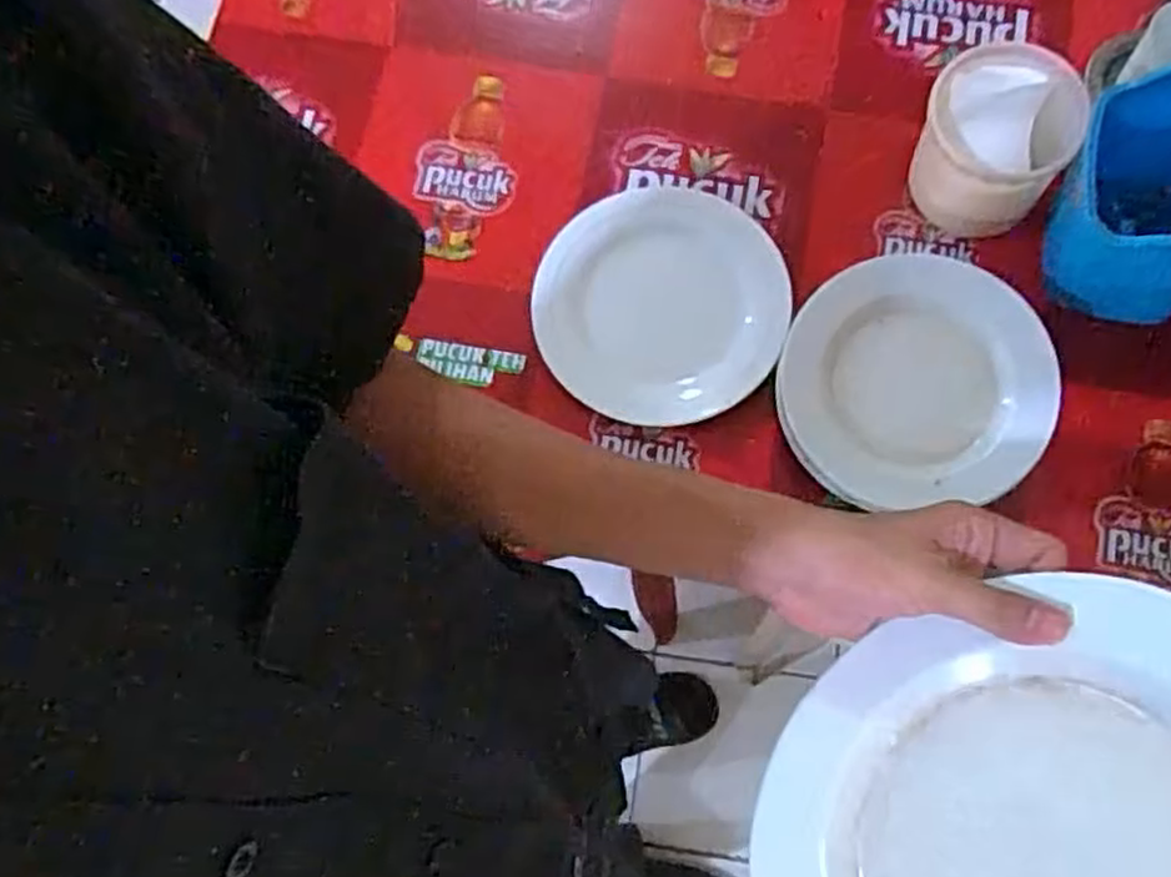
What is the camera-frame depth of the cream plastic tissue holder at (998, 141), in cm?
78.7
